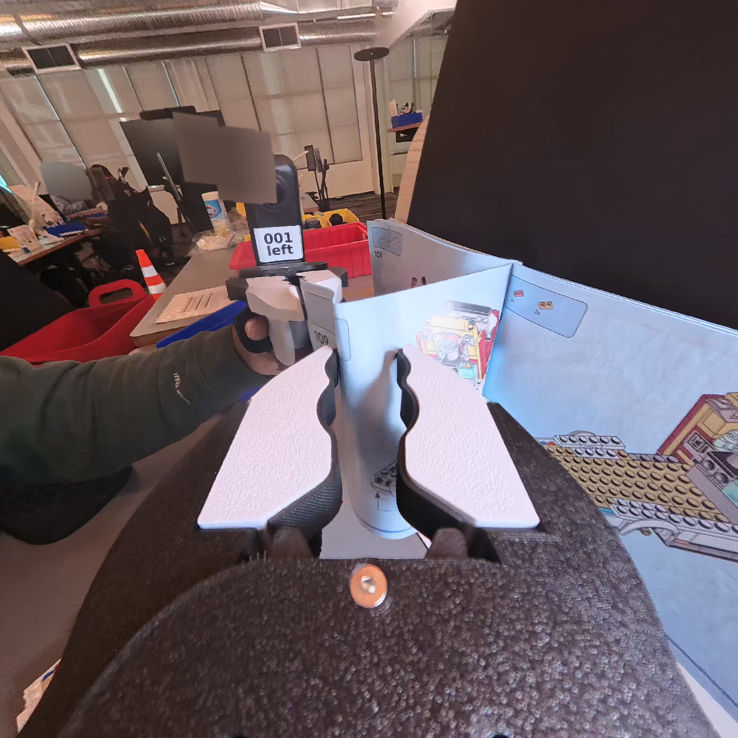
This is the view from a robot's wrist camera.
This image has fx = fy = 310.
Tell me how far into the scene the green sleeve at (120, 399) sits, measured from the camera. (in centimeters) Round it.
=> The camera is 34 centimeters from the green sleeve at (120, 399).
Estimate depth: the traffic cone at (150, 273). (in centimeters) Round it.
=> I'd estimate 210 centimeters.
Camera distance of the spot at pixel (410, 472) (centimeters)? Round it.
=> Around 7 centimeters.
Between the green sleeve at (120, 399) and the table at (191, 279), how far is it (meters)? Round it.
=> That's roughly 0.92 meters.
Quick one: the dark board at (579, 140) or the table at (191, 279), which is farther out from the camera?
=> The table sits farther back.
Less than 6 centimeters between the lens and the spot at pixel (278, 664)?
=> Yes
